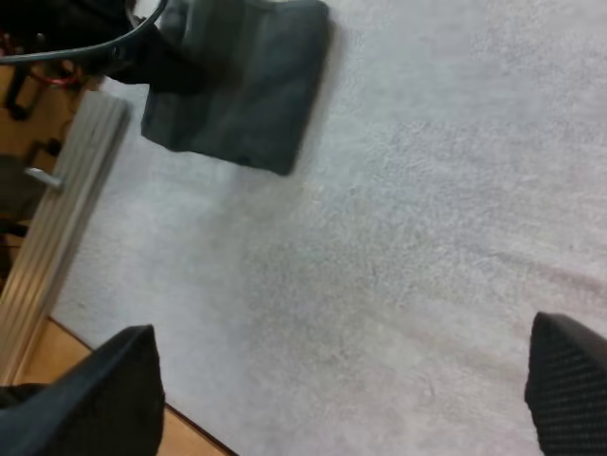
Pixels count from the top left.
- what depth is the folded towel near column 238, row 85 at
- 20.6 in
- Find the depth of the surface at column 355, row 86.
- 19.3 in
